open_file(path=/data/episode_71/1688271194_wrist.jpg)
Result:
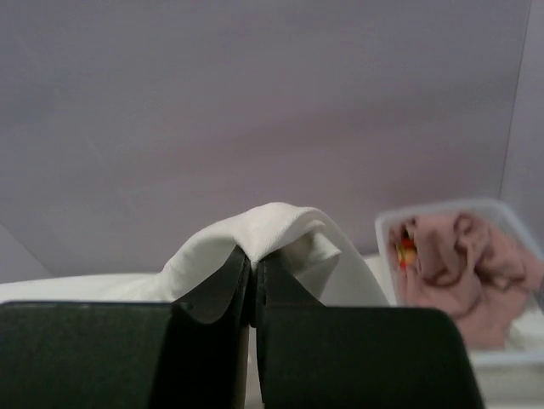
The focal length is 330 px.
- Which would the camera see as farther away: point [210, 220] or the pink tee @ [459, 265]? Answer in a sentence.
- Comparing how far point [210, 220] and the pink tee @ [459, 265] are from the camera, the farther is point [210, 220].
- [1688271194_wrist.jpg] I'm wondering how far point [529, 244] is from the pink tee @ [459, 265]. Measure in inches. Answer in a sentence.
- The direct distance between the pink tee @ [459, 265] and point [529, 244] works out to 6.5 inches.
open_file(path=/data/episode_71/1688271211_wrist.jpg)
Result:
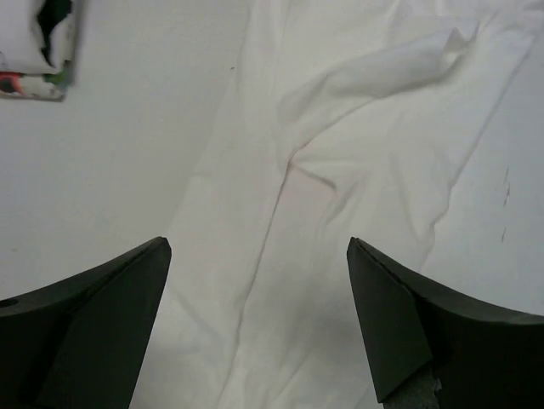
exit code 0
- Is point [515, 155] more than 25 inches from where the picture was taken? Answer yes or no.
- No.
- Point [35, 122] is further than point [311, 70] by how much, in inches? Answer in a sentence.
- Relative to the camera, point [35, 122] is deeper than point [311, 70] by 4.5 inches.
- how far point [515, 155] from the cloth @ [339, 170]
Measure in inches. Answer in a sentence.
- The segment joining point [515, 155] and the cloth @ [339, 170] has a length of 6.1 inches.
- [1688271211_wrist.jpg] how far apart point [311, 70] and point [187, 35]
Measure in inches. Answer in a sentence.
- The vector from point [311, 70] to point [187, 35] has a length of 6.4 inches.
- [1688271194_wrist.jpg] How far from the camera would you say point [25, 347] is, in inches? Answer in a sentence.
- Point [25, 347] lies at roughly 1.2 inches from the camera.
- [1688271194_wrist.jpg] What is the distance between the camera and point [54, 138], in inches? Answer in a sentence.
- The distance between the lens and point [54, 138] is 27.3 inches.
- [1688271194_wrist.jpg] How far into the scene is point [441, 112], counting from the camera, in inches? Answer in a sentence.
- Measured from the camera, point [441, 112] is 23.8 inches away.
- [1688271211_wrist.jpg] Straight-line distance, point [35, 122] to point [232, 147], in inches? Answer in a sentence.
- The 3D distance between point [35, 122] and point [232, 147] comes to 12.1 inches.
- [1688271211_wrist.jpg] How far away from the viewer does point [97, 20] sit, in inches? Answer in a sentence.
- Looking through the camera, point [97, 20] is about 17.2 inches away.
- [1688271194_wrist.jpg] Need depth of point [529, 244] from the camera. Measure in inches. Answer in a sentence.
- Point [529, 244] is at a depth of 23.5 inches.
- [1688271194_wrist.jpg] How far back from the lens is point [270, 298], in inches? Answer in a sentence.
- The camera is separated from point [270, 298] by 3.2 inches.
